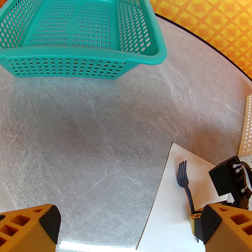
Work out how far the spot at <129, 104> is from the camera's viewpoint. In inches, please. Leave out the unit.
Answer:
11.0
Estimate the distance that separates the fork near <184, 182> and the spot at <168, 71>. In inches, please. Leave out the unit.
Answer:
9.0
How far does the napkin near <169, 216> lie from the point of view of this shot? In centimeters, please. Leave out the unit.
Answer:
24.4
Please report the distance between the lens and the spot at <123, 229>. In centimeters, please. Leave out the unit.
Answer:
21.4
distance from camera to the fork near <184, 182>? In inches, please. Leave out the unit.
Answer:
10.5
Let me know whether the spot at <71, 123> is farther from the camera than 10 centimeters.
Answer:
Yes.
